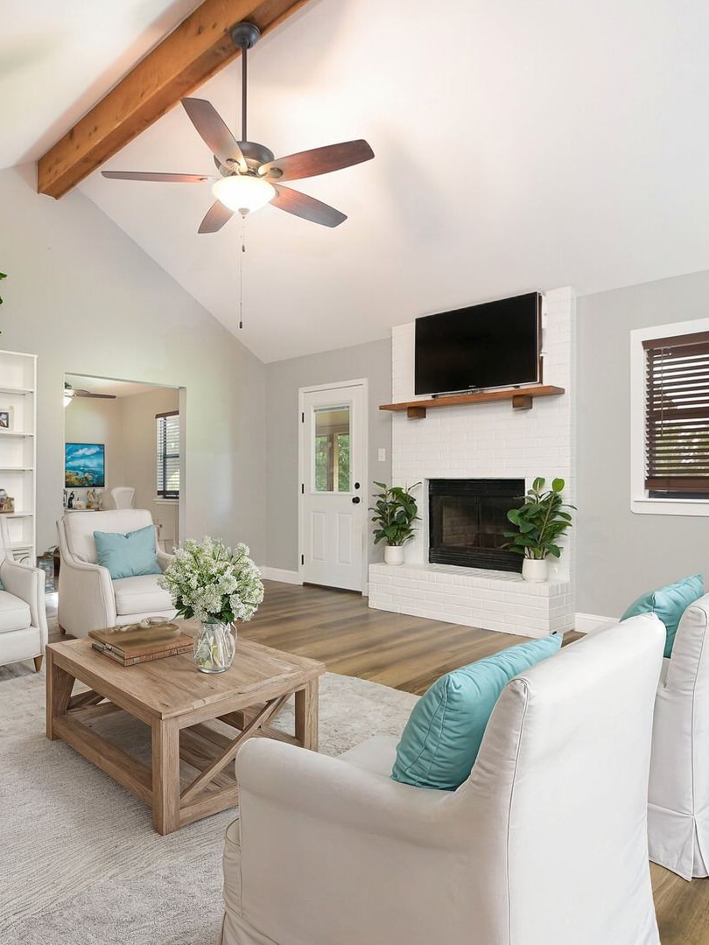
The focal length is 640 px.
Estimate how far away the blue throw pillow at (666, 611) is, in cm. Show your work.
Edges: (621, 619), (701, 576)
True size: about 31.5 cm
Size in the image = sqrt((701 - 621)^2 + (619 - 576)^2) = 91 px
Depth = focal length * true size / size in the image = 640 * 31.5 / 91 = 221.5 cm
